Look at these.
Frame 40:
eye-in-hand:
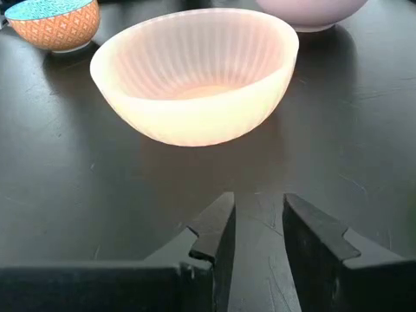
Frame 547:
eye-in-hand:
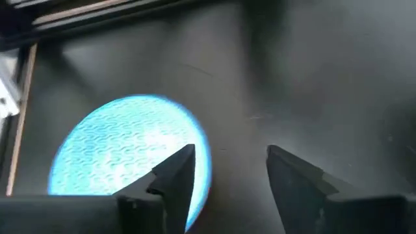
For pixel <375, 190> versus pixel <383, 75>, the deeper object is pixel <383, 75>.
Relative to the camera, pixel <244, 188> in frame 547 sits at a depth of 207mm.
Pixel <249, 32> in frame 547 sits 287mm from the camera.
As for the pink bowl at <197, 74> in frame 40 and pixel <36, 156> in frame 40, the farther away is the pink bowl at <197, 74> in frame 40.
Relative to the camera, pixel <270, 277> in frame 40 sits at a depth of 161mm.
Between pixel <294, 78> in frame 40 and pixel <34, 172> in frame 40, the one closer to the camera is pixel <34, 172> in frame 40.
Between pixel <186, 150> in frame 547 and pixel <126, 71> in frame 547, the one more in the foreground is pixel <186, 150> in frame 547.
